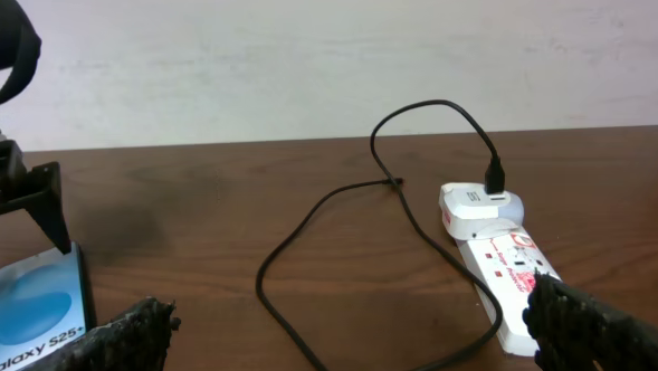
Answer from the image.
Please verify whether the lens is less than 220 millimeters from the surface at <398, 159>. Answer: No.
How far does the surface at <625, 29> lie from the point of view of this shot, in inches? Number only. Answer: 20.1
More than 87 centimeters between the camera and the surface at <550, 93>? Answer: No.
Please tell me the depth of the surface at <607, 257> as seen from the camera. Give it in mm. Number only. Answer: 335
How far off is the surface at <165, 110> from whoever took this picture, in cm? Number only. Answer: 60.8
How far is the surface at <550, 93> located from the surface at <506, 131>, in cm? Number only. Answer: 8.4
